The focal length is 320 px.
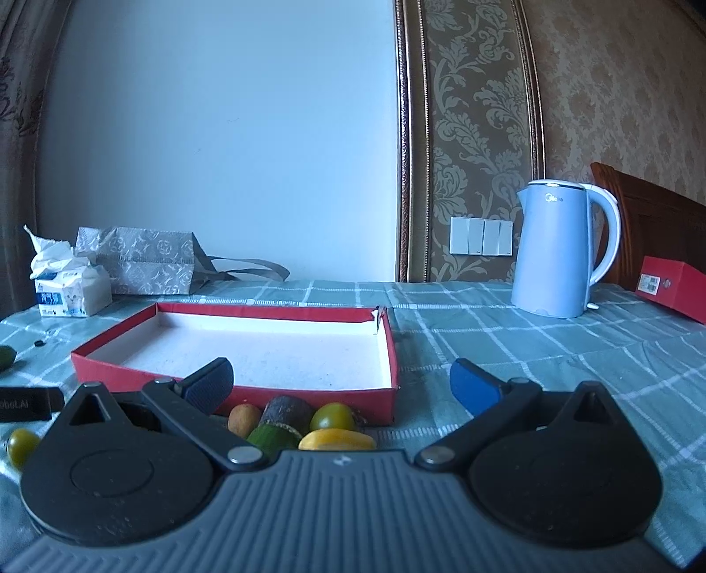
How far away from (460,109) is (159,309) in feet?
2.517

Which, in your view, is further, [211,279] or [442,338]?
[211,279]

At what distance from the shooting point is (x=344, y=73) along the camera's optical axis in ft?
2.394

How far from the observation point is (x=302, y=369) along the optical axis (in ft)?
1.051

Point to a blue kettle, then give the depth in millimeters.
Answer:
[561,251], 455 millimeters

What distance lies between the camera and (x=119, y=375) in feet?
0.766

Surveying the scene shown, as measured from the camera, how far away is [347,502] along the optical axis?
0.146 feet

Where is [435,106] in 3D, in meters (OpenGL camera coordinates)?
(0.227, 0.421, -0.689)

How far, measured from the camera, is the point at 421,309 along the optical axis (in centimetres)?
52.0

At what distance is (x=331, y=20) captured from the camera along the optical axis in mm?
692

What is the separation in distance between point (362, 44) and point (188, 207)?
64.6cm

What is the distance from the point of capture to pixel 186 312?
416 millimetres

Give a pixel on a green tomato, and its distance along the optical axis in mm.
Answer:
(331, 417), 203 mm

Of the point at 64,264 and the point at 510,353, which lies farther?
the point at 64,264

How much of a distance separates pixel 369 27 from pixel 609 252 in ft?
2.593

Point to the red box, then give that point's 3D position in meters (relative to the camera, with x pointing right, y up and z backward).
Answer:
(308,393), at (-0.023, -0.081, -0.225)

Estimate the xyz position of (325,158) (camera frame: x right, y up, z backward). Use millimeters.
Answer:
(-39, 306, -783)

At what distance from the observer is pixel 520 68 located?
2.172 feet

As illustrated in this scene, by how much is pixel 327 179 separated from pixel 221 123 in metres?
0.331

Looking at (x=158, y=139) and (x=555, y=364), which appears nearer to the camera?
(x=555, y=364)

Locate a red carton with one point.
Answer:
(673, 287)
